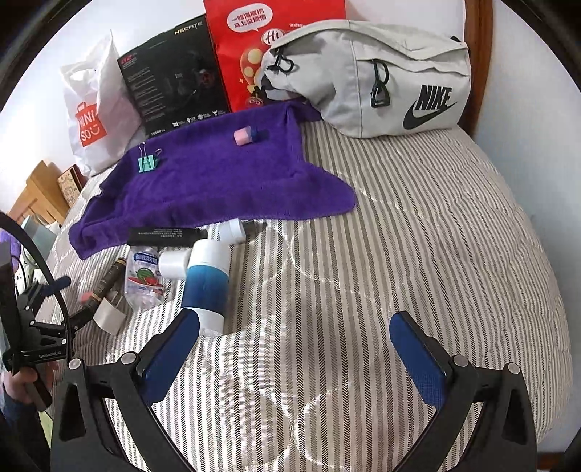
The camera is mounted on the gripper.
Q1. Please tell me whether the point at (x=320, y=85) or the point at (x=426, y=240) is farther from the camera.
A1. the point at (x=320, y=85)

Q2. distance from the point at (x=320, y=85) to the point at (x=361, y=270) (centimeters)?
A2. 24.8 centimetres

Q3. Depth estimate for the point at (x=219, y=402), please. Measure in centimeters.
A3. 13.2 centimetres

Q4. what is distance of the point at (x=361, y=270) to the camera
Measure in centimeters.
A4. 18.2 centimetres

